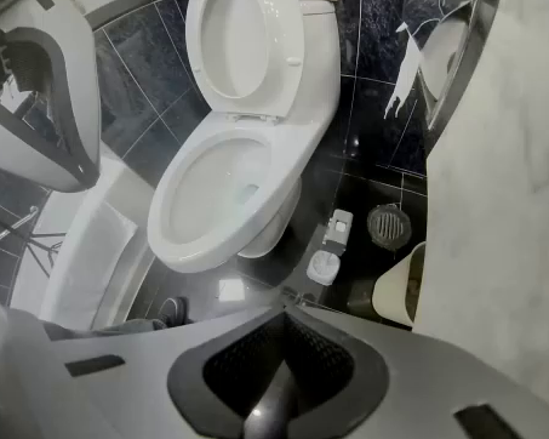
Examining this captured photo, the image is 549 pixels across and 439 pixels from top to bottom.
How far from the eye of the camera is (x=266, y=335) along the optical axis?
0.088 m

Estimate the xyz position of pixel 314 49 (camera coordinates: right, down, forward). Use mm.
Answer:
(89, -399, 323)

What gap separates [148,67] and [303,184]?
823 mm

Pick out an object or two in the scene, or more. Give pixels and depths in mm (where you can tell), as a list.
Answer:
- waste bin (399, 284): 377 mm
- floor drain (388, 221): 716 mm
- toilet (223, 198): 577 mm
- paper holder (440, 55)
- upright seat (281, 30)

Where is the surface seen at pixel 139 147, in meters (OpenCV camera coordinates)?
(-0.524, -0.271, 0.591)

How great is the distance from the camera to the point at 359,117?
25.37 inches

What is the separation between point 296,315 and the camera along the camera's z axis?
0.094m

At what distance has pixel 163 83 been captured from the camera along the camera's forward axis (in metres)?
0.564

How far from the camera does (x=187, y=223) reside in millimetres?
488

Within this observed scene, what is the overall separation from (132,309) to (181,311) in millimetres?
300

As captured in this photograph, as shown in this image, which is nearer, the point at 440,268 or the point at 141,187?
the point at 440,268

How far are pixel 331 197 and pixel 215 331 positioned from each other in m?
0.797

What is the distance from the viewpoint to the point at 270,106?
0.438m

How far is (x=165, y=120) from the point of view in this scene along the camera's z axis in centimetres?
64.8

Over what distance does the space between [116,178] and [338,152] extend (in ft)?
3.203

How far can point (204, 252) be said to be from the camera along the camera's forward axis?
0.356 m

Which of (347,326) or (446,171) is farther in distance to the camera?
(446,171)
